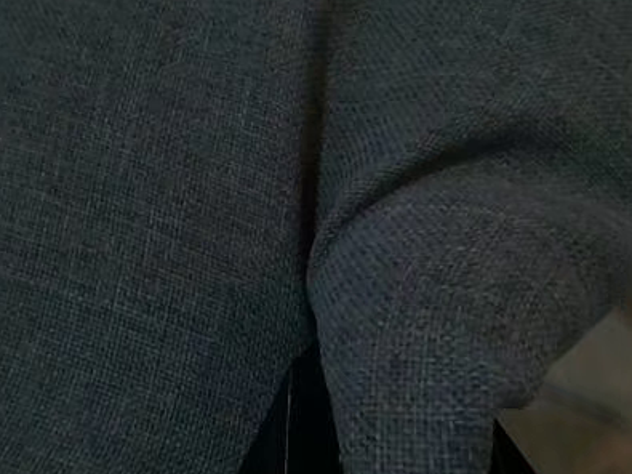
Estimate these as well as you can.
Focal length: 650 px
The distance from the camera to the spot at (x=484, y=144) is 0.098 m.
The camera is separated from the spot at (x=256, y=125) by 0.110 m.
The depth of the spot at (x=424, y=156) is 0.097 m.
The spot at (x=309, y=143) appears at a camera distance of 0.111 m.
